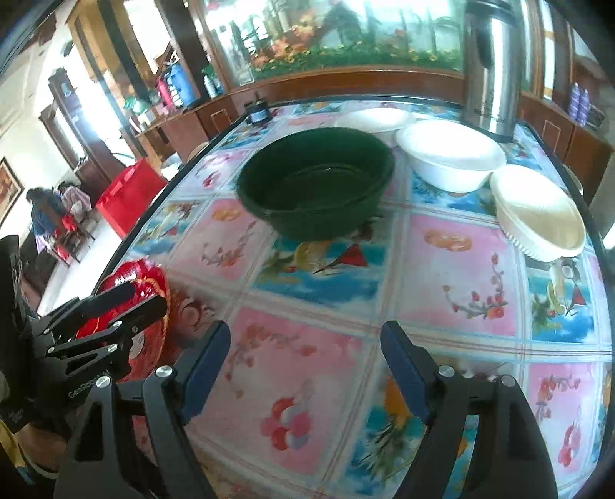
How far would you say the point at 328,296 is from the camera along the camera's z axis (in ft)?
0.699

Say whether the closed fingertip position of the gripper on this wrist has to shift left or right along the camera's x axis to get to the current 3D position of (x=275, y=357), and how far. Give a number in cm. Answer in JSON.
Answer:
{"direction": "left", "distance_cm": 2.7}

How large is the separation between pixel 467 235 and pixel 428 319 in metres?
0.109

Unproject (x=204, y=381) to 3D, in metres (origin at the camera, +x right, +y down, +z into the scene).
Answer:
(-0.039, 0.047, 0.077)

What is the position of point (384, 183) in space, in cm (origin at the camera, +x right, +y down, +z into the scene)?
(7.2, -6.9, 19.7)

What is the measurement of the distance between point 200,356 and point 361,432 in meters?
0.134

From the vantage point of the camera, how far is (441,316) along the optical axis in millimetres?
174

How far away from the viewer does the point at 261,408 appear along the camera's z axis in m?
0.165

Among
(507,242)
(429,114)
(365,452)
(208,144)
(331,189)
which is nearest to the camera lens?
(365,452)

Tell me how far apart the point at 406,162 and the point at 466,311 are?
8.97 inches

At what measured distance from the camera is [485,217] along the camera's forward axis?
0.216m

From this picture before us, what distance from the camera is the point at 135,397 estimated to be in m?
0.057

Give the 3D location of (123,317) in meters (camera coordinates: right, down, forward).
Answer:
(-0.122, 0.039, 0.123)

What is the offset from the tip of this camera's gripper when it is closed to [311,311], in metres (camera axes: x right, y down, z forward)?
(0.005, 0.009, 0.079)

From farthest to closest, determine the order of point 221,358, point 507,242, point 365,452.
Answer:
point 507,242 > point 365,452 > point 221,358

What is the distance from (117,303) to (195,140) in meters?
1.551

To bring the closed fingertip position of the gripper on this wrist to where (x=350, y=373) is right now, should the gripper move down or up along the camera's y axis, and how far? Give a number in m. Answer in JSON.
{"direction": "down", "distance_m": 0.052}

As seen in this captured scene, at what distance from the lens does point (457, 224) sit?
221 mm

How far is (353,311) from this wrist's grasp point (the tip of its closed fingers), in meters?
0.081

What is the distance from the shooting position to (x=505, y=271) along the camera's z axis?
17.6cm

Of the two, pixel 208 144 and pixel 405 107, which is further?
pixel 208 144

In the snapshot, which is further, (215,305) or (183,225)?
(183,225)

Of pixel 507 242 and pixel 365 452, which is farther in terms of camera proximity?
pixel 507 242

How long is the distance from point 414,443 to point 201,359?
159 mm

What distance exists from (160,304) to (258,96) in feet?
4.581

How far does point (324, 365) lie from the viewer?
17.7cm

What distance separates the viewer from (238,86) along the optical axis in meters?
1.120
